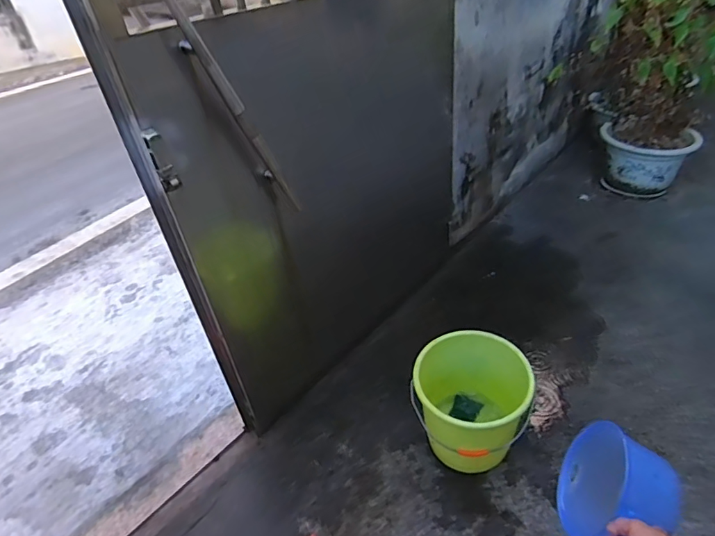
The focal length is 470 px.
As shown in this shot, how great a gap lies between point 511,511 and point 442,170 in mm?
1328

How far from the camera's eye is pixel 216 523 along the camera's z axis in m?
1.365

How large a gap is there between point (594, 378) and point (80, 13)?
1728 millimetres

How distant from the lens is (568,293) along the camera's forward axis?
6.300 ft

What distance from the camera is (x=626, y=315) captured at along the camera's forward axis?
5.955ft

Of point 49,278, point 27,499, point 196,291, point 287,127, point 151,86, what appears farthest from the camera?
point 49,278

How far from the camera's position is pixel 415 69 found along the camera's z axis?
179.8 cm

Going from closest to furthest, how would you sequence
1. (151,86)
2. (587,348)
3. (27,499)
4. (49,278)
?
(151,86), (27,499), (587,348), (49,278)

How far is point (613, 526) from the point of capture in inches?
23.68

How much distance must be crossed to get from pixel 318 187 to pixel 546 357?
1169 mm

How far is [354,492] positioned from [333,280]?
772mm

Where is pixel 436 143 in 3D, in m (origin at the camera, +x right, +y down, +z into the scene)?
(0.334, -0.526, 1.966)

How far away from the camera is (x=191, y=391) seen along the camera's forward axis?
174.1 cm

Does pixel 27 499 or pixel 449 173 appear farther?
pixel 449 173

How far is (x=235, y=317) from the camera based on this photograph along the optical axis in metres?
1.333

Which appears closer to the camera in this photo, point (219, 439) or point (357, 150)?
point (219, 439)

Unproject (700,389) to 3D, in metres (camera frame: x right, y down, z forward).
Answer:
(1.180, 0.417, 1.528)

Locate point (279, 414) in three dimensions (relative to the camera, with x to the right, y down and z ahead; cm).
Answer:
(-25.8, 49.3, 162.1)

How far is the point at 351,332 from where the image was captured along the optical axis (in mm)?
1988

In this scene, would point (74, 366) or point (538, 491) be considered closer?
point (538, 491)

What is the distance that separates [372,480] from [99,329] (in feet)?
4.469

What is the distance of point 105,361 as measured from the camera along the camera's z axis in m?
1.927

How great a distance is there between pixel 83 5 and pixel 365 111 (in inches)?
47.16
